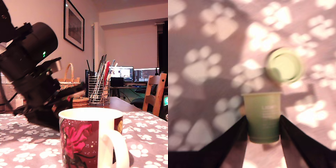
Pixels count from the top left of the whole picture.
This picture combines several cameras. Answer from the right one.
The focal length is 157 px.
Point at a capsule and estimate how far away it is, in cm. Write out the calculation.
Position in the image: (263, 117)
Edge pixels: (261, 92), (264, 143)
Size in pixels = √((264 − 261)² + (143 − 92)²) = 51 px
Actual size ≈ 3.6 cm
Depth = focal length × actual size ÷ size in pixels = 157 × 3.6 ÷ 51 = 11.1 cm
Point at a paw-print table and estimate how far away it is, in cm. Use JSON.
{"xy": [196, 34], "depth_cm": 14.3}
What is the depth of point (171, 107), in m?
0.127
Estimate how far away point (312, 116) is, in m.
0.158
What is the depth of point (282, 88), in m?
0.156
